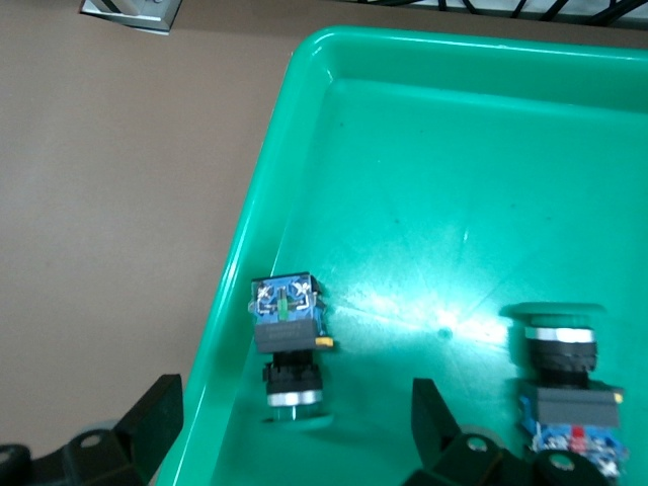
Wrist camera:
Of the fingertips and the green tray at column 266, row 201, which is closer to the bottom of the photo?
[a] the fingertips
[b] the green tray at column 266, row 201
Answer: a
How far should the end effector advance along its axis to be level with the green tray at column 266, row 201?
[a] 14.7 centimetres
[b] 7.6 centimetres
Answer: b
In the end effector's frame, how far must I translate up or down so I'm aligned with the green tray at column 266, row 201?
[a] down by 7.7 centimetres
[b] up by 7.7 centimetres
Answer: b
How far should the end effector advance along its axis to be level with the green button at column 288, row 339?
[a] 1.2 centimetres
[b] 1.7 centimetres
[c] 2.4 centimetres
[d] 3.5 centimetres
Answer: d
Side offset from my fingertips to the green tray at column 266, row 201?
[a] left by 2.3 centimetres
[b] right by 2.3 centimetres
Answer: a
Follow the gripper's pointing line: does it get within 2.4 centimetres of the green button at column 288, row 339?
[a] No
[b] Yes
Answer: b
